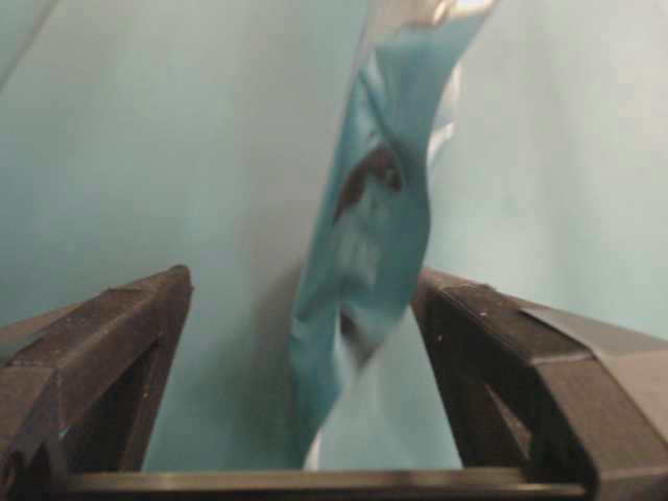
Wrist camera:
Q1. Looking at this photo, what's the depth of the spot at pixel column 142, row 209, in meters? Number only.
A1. 0.236

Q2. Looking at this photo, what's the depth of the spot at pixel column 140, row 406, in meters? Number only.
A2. 0.126

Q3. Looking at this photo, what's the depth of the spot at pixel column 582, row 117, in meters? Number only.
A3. 0.308

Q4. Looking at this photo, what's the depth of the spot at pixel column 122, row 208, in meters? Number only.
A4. 0.236

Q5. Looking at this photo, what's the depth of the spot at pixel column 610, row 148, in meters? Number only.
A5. 0.296

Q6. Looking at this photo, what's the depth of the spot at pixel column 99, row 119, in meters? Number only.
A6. 0.265

